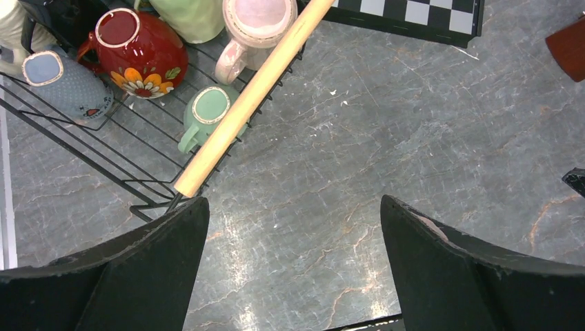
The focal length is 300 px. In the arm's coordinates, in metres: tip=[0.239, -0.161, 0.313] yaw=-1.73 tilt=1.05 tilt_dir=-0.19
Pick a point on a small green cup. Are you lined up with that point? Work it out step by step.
Small green cup: at (207, 109)
Going straight down, the gripper lands at: (284, 211)
Error right in the picture ≈ -0.098 m
Error up in the picture ≈ 0.124 m
Picture right, in the arm's axes = (cos(yaw), sin(yaw)) = (cos(-1.73), sin(-1.73)) = (-0.159, -0.987)
Picture up, in the arm's axes = (-sin(yaw), cos(yaw)) = (0.987, -0.159)
Move = error right × picture right + error up × picture up = -0.098 × (-0.159, -0.987) + 0.124 × (0.987, -0.159) = (0.138, 0.077) m
Goal = tip + move = (0.239, -0.161) + (0.138, 0.077) = (0.377, -0.084) m
Length of the move = √(0.138² + 0.077²) = 0.158 m
Lined up (within 0.02 m)? 0.158 ≥ 0.02, so no
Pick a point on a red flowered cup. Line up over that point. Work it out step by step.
Red flowered cup: at (138, 52)
Going straight down, the gripper lands at: (284, 211)
Error right in the picture ≈ -0.182 m
Error up in the picture ≈ 0.192 m
Picture right, in the arm's axes = (cos(yaw), sin(yaw)) = (cos(-1.73), sin(-1.73)) = (-0.159, -0.987)
Picture up, in the arm's axes = (-sin(yaw), cos(yaw)) = (0.987, -0.159)
Move = error right × picture right + error up × picture up = -0.182 × (-0.159, -0.987) + 0.192 × (0.987, -0.159) = (0.218, 0.149) m
Goal = tip + move = (0.239, -0.161) + (0.218, 0.149) = (0.457, -0.012) m
Length of the move = √(0.218² + 0.149²) = 0.264 m
Lined up before moving (within 0.02 m)? 0.264 ≥ 0.02, so no
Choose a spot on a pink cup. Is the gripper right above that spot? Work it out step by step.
Pink cup: at (252, 24)
Going straight down, the gripper lands at: (284, 211)
Error right in the picture ≈ -0.038 m
Error up in the picture ≈ 0.200 m
Picture right, in the arm's axes = (cos(yaw), sin(yaw)) = (cos(-1.73), sin(-1.73)) = (-0.159, -0.987)
Picture up, in the arm's axes = (-sin(yaw), cos(yaw)) = (0.987, -0.159)
Move = error right × picture right + error up × picture up = -0.038 × (-0.159, -0.987) + 0.200 × (0.987, -0.159) = (0.203, 0.006) m
Goal = tip + move = (0.239, -0.161) + (0.203, 0.006) = (0.442, -0.155) m
Length of the move = √(0.203² + 0.006²) = 0.203 m
Lined up (within 0.02 m)? 0.203 ≥ 0.02, so no
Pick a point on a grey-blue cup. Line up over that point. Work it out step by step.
Grey-blue cup: at (66, 83)
Going straight down, the gripper lands at: (284, 211)
Error right in the picture ≈ -0.262 m
Error up in the picture ≈ 0.150 m
Picture right, in the arm's axes = (cos(yaw), sin(yaw)) = (cos(-1.73), sin(-1.73)) = (-0.159, -0.987)
Picture up, in the arm's axes = (-sin(yaw), cos(yaw)) = (0.987, -0.159)
Move = error right × picture right + error up × picture up = -0.262 × (-0.159, -0.987) + 0.150 × (0.987, -0.159) = (0.190, 0.235) m
Goal = tip + move = (0.239, -0.161) + (0.190, 0.235) = (0.429, 0.074) m
Length of the move = √(0.190² + 0.235²) = 0.302 m
Lined up before moving (within 0.02 m)? 0.302 ≥ 0.02, so no
